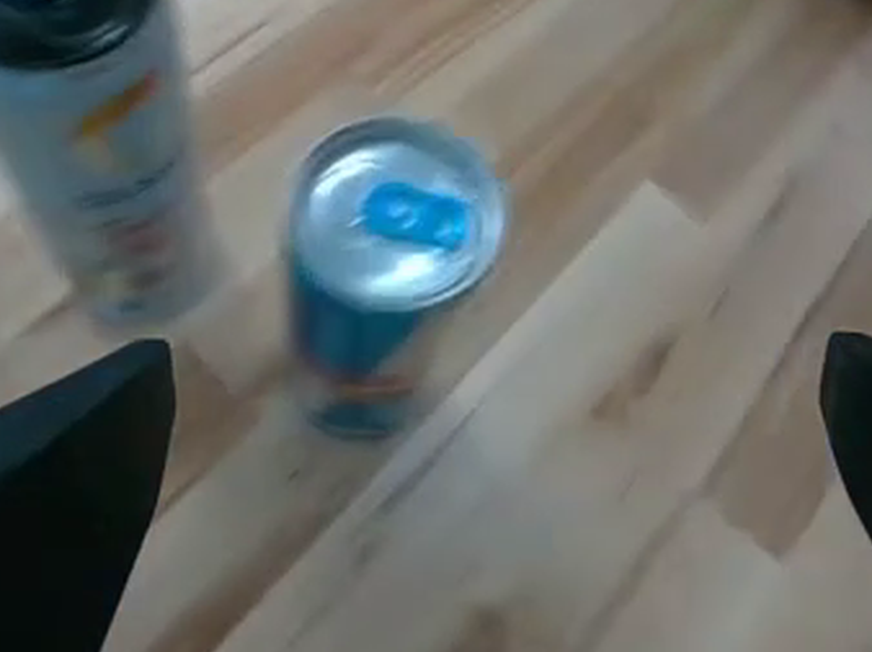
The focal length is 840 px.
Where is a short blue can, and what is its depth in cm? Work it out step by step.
Pixel: (390, 282)
Endpoints: (289, 221), (444, 313)
Size in pixels = sqrt((444 - 289)^2 + (313 - 221)^2) = 180 px
Actual size: about 4.3 cm
Distance from the camera = focal length * actual size / size in pixels = 840 * 4.3 / 180 = 20.1 cm
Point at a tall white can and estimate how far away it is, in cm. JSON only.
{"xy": [65, 101], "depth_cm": 18.9}
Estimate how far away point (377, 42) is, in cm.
39.3
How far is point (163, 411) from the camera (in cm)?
10.3
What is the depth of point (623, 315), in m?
0.347
